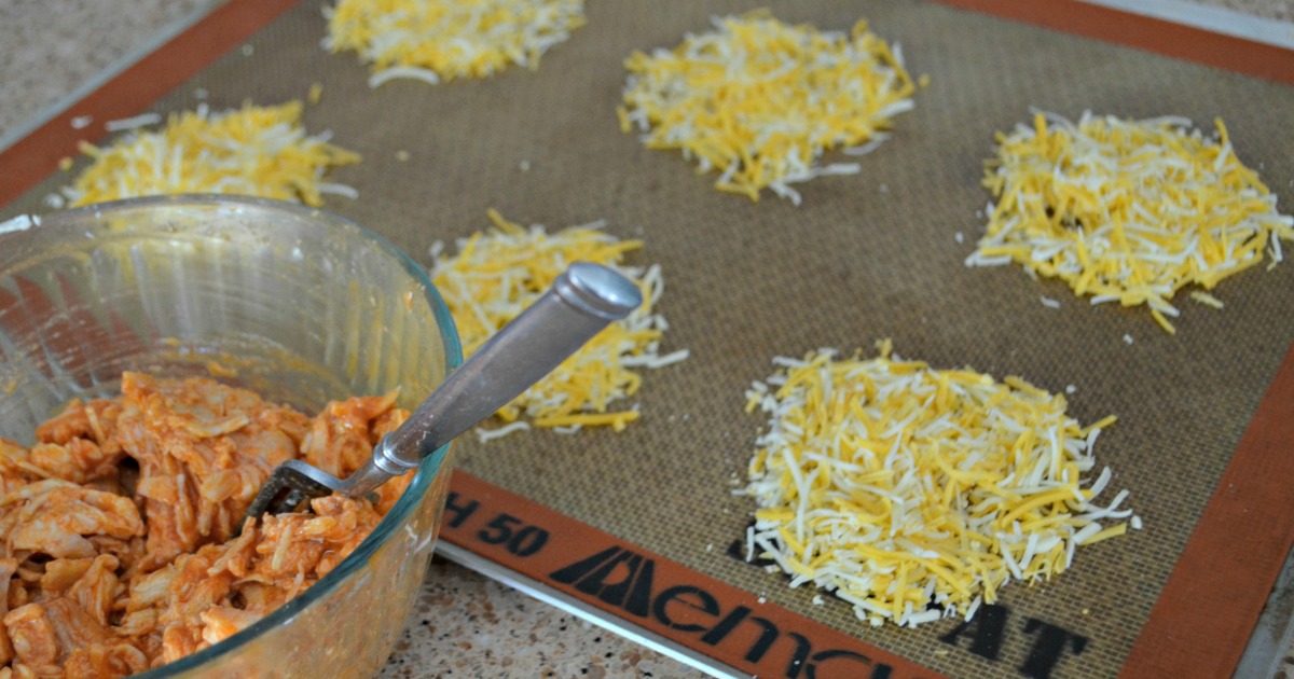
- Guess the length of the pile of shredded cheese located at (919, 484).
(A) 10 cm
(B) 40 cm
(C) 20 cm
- (A)
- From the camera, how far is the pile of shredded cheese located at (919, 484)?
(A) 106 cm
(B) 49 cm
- (B)
